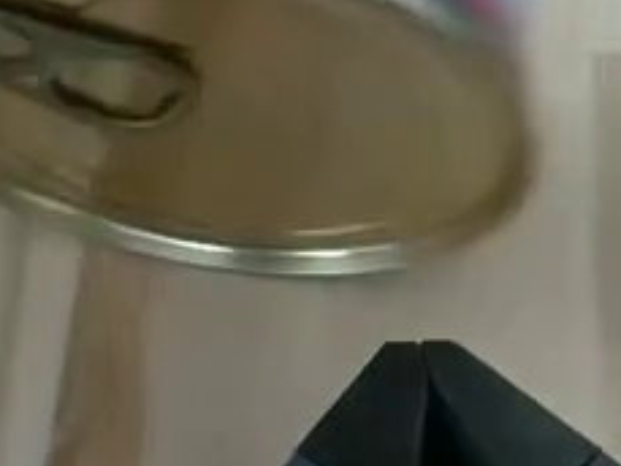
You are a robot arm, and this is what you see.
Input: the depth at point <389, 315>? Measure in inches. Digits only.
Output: 6.2
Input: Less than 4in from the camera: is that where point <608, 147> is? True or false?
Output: False.
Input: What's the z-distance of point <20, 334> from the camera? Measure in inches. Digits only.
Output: 6.0
